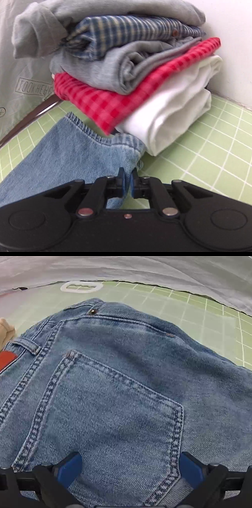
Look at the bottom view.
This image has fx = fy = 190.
- Hey, which is nearer the camera, point (40, 359) or point (57, 308)?
A) point (40, 359)
B) point (57, 308)
- A
- Hey, which is nearer the camera, point (3, 474) or point (57, 336)?
A) point (3, 474)
B) point (57, 336)
- A
- Hey, which is nearer the camera, point (94, 263) or point (212, 371)?
A) point (94, 263)
B) point (212, 371)
- B
